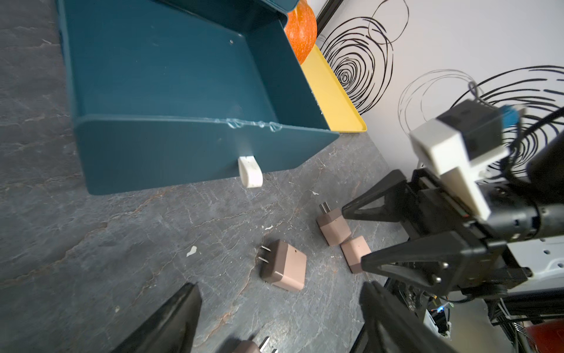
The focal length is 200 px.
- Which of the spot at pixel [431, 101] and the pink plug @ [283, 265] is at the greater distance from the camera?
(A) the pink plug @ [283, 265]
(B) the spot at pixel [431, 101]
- B
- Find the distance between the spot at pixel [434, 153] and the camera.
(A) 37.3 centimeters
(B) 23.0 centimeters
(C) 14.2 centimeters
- C
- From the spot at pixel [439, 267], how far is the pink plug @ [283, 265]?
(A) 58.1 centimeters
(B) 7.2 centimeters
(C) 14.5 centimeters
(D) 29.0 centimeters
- C
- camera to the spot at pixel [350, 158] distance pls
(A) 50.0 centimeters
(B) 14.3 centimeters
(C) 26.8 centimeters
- A
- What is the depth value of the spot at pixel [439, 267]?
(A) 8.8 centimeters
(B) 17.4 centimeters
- B
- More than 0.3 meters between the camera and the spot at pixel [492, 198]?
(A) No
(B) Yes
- A
